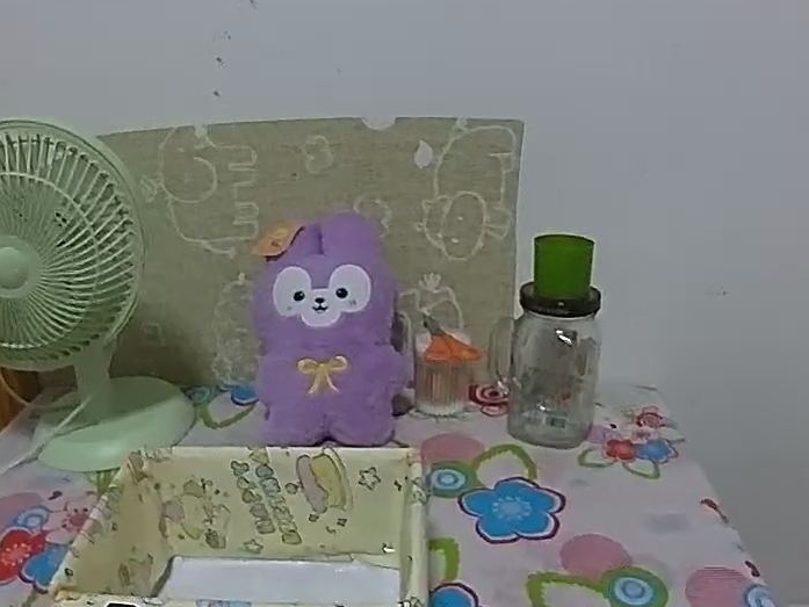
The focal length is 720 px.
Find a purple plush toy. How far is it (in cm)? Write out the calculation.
Location: (331, 370)
Opposite edges: (256, 333), (391, 327)
Size in the image = √((391 − 256)² + (333 − 327)²) = 135 px
True size ≈ 12.8 cm
Depth = focal length × true size / size in the image = 720 × 12.8 / 135 = 68.3 cm
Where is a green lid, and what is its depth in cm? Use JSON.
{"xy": [563, 260], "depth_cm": 59.8}
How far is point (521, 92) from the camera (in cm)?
65.3
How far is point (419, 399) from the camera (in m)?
0.717
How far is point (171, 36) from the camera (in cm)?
60.7
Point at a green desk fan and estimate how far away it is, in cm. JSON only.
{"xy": [21, 218], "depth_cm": 46.1}
